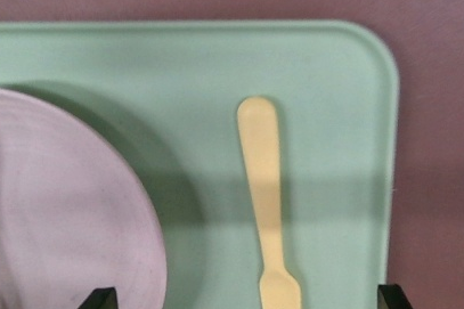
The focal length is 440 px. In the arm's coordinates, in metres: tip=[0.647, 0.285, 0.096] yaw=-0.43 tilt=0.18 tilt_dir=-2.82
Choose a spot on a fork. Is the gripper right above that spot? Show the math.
Fork: pixel (266, 210)
Going straight down, the gripper lands at: (279, 195)
Offset right in the picture ≈ -0.008 m
Offset up in the picture ≈ -0.009 m
Picture right, in the arm's axes = (cos(yaw), sin(yaw)) = (cos(-0.43), sin(-0.43)) = (0.909, -0.417)
Picture up, in the arm's axes = (-sin(yaw), cos(yaw)) = (0.417, 0.909)
Move = offset right * picture right + offset up * picture up = -0.008 * (0.909, -0.417) + (-0.009) * (0.417, 0.909) = (-0.011, -0.005) m
Goal = tip + move = (0.647, 0.285) + (-0.011, -0.005) = (0.636, 0.280) m
Distance to move = sqrt((-0.011)^2 + (-0.005)^2) = 0.012 m
Lined up (within 0.02 m)? 0.012 < 0.02, so yes
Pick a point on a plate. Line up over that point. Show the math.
Plate: pixel (58, 234)
Going straight down, the gripper lands at: (279, 195)
Offset right in the picture ≈ -0.142 m
Offset up in the picture ≈ -0.032 m
Picture right, in the arm's axes = (cos(yaw), sin(yaw)) = (cos(-0.43), sin(-0.43)) = (0.909, -0.417)
Picture up, in the arm's axes = (-sin(yaw), cos(yaw)) = (0.417, 0.909)
Move = offset right * picture right + offset up * picture up = -0.142 * (0.909, -0.417) + (-0.032) * (0.417, 0.909) = (-0.142, 0.030) m
Goal = tip + move = (0.647, 0.285) + (-0.142, 0.030) = (0.505, 0.315) m
Distance to move = sqrt((-0.142)^2 + 0.030^2) = 0.145 m
Lined up before the move (within 0.02 m)? 0.145 >= 0.02, so no
